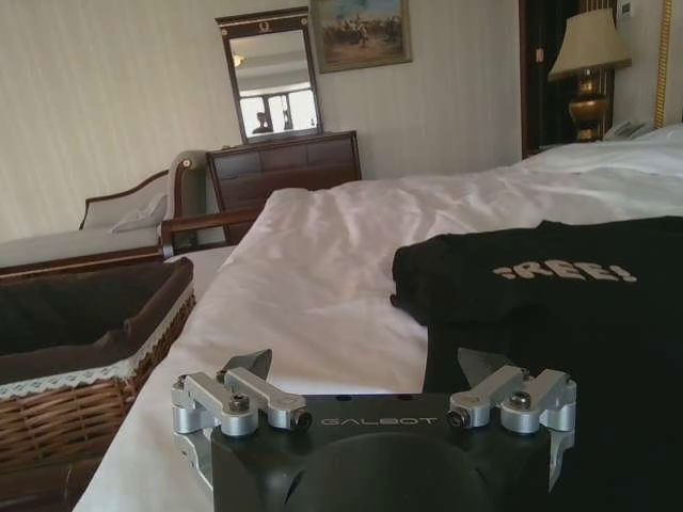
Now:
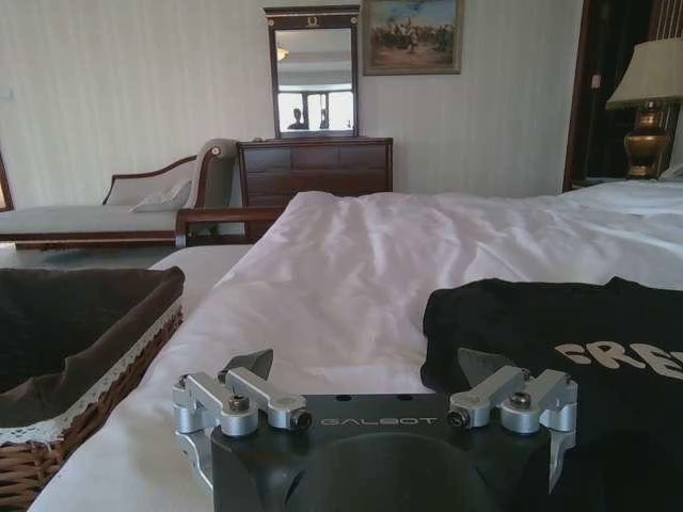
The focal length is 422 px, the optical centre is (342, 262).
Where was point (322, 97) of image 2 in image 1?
[283, 99]
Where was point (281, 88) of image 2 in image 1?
[242, 94]
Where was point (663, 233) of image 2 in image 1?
[592, 184]
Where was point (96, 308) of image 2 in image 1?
[122, 300]
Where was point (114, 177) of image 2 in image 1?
[88, 201]
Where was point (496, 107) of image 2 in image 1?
[450, 89]
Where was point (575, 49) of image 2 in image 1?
[517, 27]
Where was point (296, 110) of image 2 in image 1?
[259, 114]
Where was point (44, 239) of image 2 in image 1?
[27, 270]
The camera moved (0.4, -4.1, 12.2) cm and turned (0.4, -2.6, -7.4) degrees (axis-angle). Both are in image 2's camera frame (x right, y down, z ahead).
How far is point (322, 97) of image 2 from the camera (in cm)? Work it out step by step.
Match in image 1: (283, 99)
Lens distortion: small
Corrected for the turn = (283, 99) rotated by (-0.4, 2.6, 7.4) degrees = (324, 98)
Shift in x = 324 - 322 = 2 px, too small to triangulate
Depth by eye ~ 334.0 cm
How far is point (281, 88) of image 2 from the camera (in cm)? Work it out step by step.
Match in image 1: (242, 94)
Lens distortion: small
Corrected for the turn = (242, 94) rotated by (-0.4, 2.6, 7.4) degrees = (284, 89)
Shift in x = 284 - 281 = 3 px, too small to triangulate
Depth by eye ~ 330.4 cm
